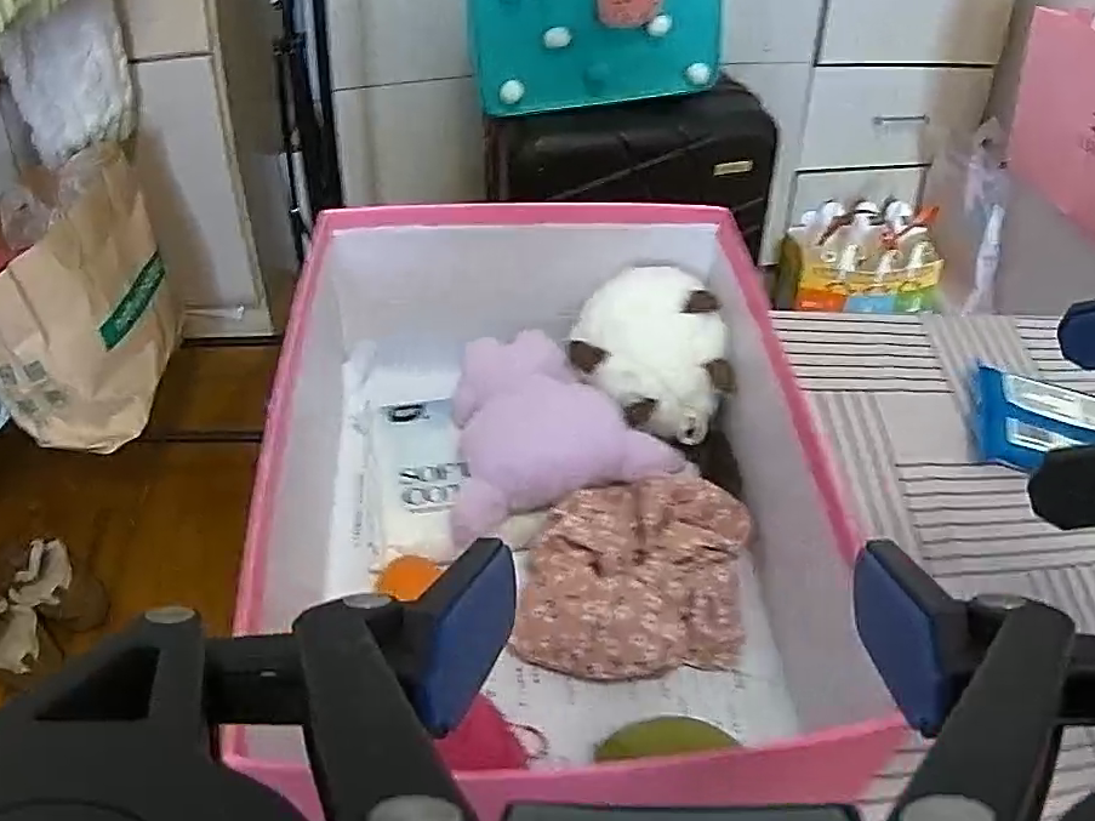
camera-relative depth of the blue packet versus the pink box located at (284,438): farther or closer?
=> farther
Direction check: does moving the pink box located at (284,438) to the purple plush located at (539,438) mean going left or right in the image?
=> right
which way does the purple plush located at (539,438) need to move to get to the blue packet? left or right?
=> right
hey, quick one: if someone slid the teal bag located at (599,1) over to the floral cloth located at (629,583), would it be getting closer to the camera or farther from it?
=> closer
